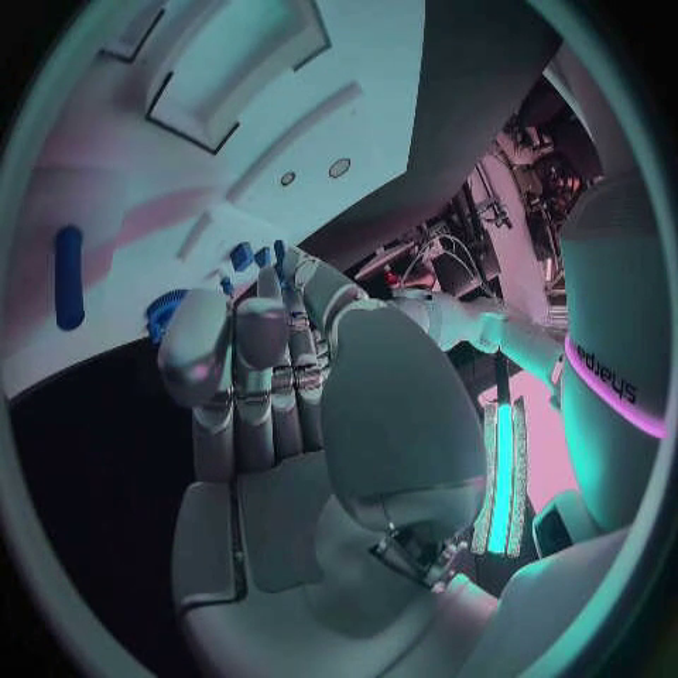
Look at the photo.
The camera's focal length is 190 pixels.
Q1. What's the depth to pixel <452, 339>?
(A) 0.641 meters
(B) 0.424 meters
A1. (B)

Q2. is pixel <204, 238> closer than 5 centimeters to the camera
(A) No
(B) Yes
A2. (A)

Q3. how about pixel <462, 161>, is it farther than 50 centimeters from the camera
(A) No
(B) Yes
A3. (A)

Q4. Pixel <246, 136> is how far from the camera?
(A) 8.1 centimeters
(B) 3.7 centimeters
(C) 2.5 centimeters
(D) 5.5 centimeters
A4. (A)

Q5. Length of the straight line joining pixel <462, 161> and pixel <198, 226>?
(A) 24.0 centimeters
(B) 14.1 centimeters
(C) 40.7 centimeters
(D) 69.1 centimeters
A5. (C)

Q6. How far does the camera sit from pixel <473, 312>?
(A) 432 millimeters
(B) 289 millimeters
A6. (A)

